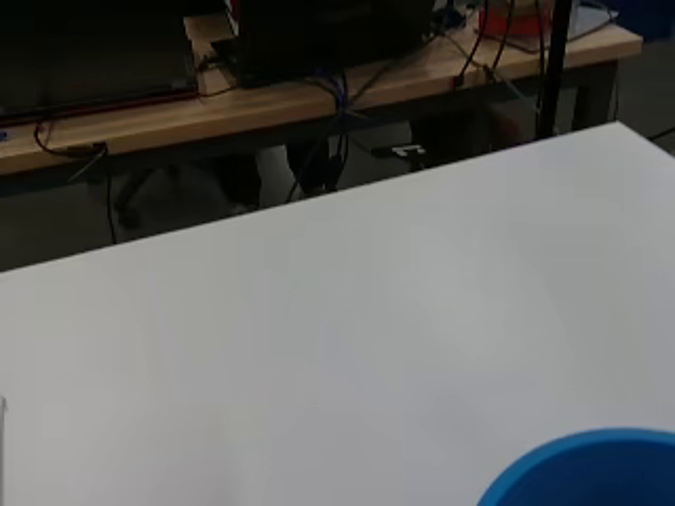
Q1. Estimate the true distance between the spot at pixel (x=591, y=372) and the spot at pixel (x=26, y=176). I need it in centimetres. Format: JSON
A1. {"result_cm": 90.5}

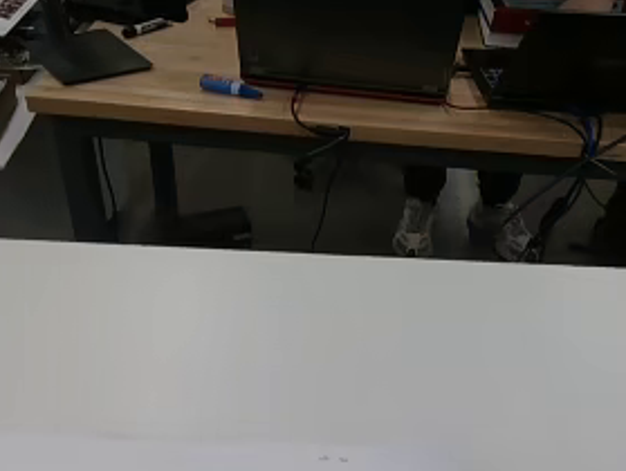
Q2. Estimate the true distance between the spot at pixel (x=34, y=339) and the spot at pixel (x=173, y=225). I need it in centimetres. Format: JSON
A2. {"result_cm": 146.5}

